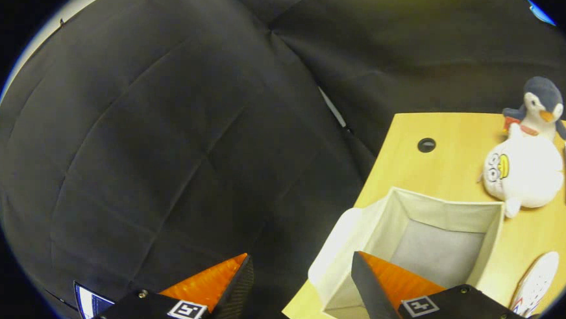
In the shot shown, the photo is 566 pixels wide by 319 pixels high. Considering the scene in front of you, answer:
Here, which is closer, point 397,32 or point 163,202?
point 397,32

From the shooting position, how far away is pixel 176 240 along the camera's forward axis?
659 millimetres

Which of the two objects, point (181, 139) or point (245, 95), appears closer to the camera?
point (181, 139)

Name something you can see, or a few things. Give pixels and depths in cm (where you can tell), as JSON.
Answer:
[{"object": "penguin plush", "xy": [541, 106]}, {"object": "wooden desk", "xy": [450, 164], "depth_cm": 42.8}, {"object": "white plush toy", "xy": [522, 172]}, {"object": "black cloth wall", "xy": [165, 125], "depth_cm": 63.9}, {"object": "storage box", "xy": [418, 242], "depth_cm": 36.2}]

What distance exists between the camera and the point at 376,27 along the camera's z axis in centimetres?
49.0

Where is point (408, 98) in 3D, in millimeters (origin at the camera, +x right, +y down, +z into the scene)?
(452, -266, 653)

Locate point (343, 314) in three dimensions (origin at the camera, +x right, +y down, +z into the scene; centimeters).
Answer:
(8.9, 27.8, 23.9)

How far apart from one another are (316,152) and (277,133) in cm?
20.2

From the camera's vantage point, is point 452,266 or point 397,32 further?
point 397,32

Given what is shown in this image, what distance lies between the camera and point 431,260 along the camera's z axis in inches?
12.22

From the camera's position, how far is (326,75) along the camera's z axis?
2.747 ft

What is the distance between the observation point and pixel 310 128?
2.886 ft

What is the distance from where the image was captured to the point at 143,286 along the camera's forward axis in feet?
1.85

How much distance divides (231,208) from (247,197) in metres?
0.08

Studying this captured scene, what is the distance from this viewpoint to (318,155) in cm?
91.9

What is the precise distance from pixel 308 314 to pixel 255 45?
1039 mm

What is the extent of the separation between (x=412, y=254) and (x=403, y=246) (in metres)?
0.03

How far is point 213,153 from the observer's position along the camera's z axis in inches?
28.66
